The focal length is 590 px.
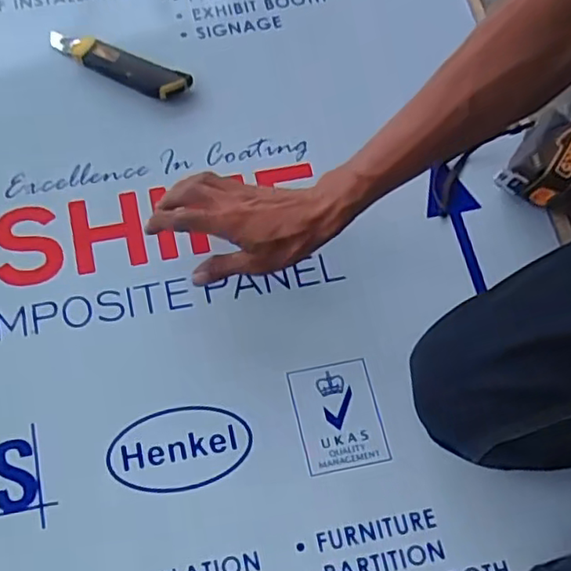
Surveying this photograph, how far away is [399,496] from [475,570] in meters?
0.085

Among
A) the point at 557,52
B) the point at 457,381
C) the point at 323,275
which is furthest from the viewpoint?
the point at 323,275

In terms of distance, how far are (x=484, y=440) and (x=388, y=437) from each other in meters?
0.099

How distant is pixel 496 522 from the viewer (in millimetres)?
519

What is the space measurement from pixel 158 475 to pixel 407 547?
0.219 m

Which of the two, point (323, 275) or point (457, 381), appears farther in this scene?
point (323, 275)

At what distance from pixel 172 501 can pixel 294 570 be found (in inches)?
4.58

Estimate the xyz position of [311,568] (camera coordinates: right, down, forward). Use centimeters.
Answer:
(2.0, 23.7, 49.0)

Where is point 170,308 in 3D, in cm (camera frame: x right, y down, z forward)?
(-11.0, 2.2, 54.8)

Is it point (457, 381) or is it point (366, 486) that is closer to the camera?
point (457, 381)

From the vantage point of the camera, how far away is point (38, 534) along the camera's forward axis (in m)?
0.465

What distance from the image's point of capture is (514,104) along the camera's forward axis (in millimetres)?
424

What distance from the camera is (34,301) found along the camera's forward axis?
53.2 cm

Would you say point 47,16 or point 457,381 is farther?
point 47,16

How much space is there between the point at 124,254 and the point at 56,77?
0.220m

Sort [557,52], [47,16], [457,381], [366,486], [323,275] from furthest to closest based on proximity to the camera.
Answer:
[47,16]
[323,275]
[366,486]
[457,381]
[557,52]

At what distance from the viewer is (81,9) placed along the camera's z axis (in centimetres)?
65.0

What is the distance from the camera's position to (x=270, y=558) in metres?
0.487

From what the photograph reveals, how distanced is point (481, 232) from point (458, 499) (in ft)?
0.886

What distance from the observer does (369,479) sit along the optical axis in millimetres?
520

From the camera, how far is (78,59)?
0.620 m

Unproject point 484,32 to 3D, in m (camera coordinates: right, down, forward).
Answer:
(0.123, -0.159, 0.402)

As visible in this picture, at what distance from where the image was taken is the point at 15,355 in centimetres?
51.5
